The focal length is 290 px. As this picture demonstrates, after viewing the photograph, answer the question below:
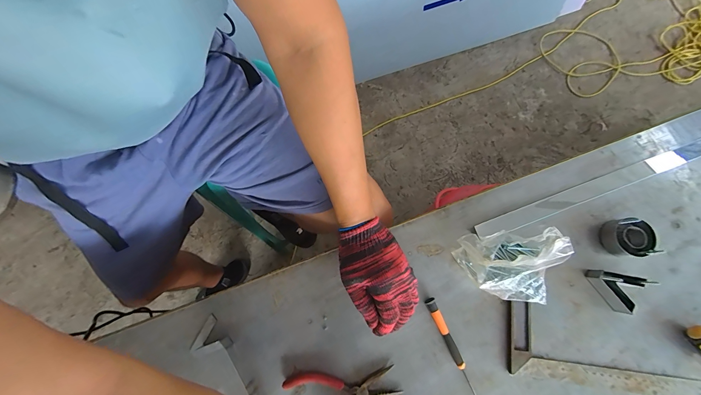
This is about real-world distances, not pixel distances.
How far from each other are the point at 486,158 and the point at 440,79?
0.42 m

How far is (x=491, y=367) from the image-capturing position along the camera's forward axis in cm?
40.2

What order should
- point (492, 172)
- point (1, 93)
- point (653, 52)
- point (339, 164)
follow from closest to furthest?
1. point (1, 93)
2. point (339, 164)
3. point (492, 172)
4. point (653, 52)

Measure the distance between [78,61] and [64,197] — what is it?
34.1 cm

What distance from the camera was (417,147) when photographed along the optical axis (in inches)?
50.46

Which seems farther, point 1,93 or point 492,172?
point 492,172

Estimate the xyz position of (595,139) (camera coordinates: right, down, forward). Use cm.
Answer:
(105.5, -25.0, 126.9)

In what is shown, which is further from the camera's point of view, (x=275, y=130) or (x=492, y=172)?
(x=492, y=172)

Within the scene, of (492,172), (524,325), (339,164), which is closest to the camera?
(339,164)

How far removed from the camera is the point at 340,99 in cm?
31.4

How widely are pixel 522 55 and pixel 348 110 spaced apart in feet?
4.69

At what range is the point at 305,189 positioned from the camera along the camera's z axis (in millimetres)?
456

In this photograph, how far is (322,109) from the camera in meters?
0.32

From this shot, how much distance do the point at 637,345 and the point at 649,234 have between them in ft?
0.51

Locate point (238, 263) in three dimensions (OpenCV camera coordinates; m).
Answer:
(-0.428, 0.251, 1.123)

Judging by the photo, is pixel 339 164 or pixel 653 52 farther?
pixel 653 52

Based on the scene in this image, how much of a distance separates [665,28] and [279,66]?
1983 mm

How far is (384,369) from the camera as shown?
404 millimetres

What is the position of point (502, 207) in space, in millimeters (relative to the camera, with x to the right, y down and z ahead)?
(233, 16, 452)

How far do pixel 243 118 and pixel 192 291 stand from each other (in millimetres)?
1046

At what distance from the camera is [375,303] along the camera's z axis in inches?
14.87

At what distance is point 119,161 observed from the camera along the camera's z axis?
1.340ft

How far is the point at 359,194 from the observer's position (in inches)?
15.25
